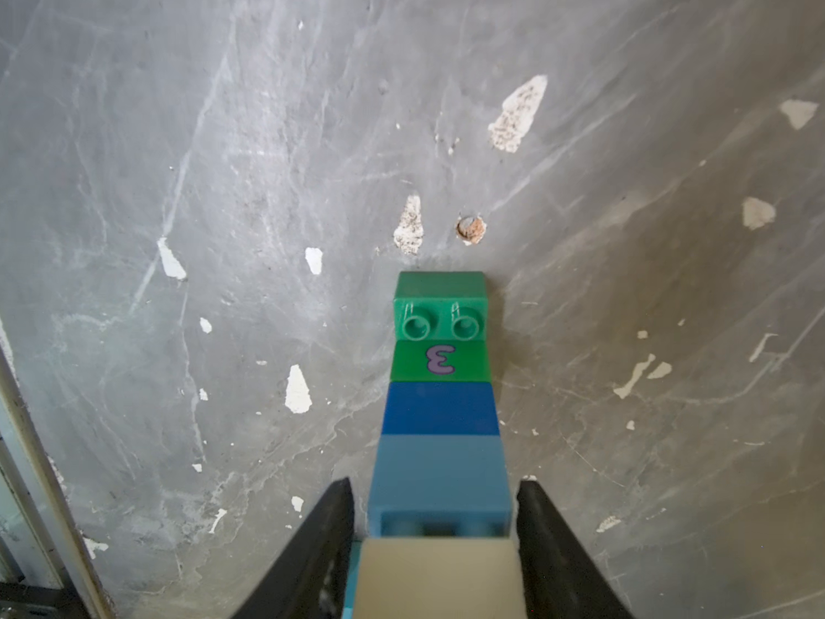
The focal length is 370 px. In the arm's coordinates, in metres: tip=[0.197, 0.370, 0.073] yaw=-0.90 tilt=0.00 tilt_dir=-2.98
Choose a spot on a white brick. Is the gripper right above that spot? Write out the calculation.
White brick: pixel (436, 576)
Going straight down, the gripper lands at: (429, 343)
Error right in the image ≈ 0.002 m
Error up in the image ≈ 0.015 m, ignoring height (the point only appears below the landing spot because of the viewpoint)
Image right, in the arm's axes = (cos(yaw), sin(yaw)) = (cos(-0.90), sin(-0.90)) = (0.622, -0.783)
Image up, in the arm's axes = (-sin(yaw), cos(yaw)) = (0.783, 0.622)
Move = error right × image right + error up × image up = 0.002 × (0.622, -0.783) + 0.015 × (0.783, 0.622) = (0.013, 0.008) m
Goal = tip + move = (0.197, 0.370) + (0.013, 0.008) = (0.210, 0.378) m
Distance to move = √(0.013² + 0.008²) = 0.015 m
Lined up (within 0.02 m)? 0.015 < 0.02, so yes
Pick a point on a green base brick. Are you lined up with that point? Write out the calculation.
Green base brick: pixel (440, 305)
Going straight down, the gripper lands at: (429, 343)
Error right in the image ≈ 0.004 m
Error up in the image ≈ 0.030 m
Image right, in the arm's axes = (cos(yaw), sin(yaw)) = (cos(-0.90), sin(-0.90)) = (0.622, -0.783)
Image up, in the arm's axes = (-sin(yaw), cos(yaw)) = (0.783, 0.622)
Move = error right × image right + error up × image up = 0.004 × (0.622, -0.783) + 0.030 × (0.783, 0.622) = (0.026, 0.016) m
Goal = tip + move = (0.197, 0.370) + (0.026, 0.016) = (0.223, 0.386) m
Distance to move = √(0.026² + 0.016²) = 0.031 m
Lined up (within 0.02 m)? 0.031 ≥ 0.02, so no
